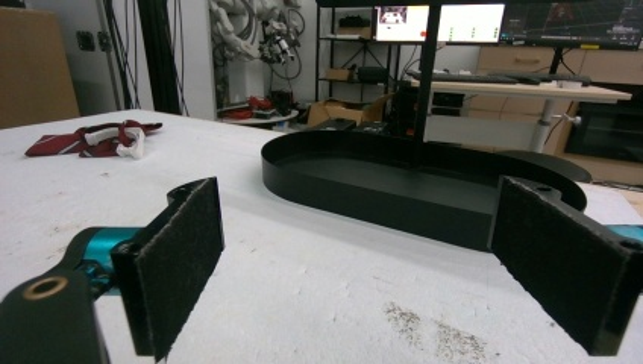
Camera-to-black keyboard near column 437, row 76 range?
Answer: Somewhere near 144.9 cm.
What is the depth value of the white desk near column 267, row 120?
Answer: That's 275.6 cm.
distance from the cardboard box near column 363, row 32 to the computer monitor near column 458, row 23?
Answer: Best guess: 149.9 cm.
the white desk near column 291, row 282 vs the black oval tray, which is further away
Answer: It would be the black oval tray.
